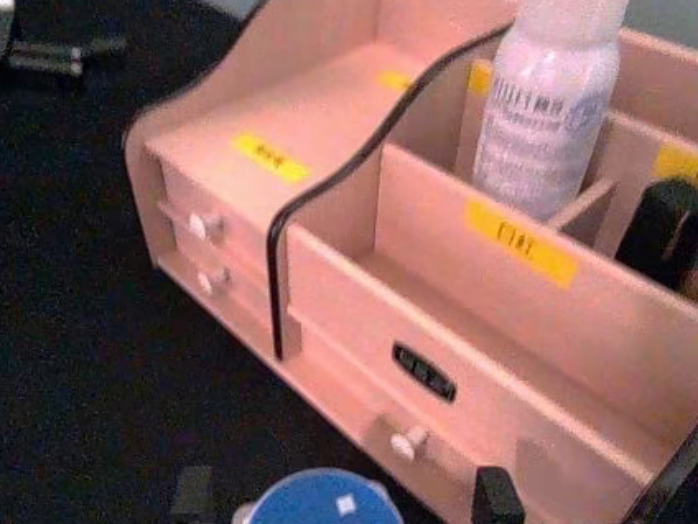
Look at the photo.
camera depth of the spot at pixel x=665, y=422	244 millimeters
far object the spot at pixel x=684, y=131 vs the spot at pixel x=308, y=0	The spot at pixel x=308, y=0
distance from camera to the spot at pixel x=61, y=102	518 millimeters
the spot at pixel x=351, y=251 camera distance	311 millimeters
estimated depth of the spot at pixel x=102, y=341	333 millimeters
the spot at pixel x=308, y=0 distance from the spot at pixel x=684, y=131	202 millimeters
